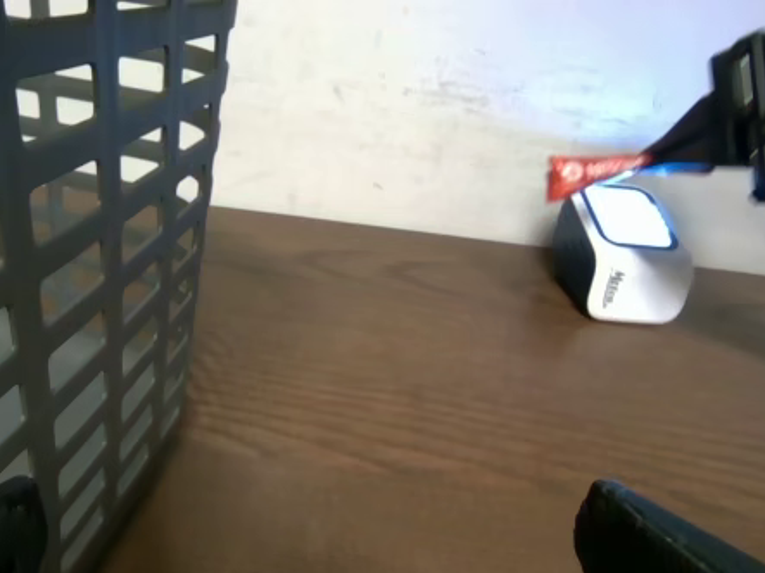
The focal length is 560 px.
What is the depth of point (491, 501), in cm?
31.2
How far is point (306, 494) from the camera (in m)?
0.301
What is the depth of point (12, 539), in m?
0.090
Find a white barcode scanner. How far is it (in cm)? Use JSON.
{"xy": [624, 268], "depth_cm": 45.4}
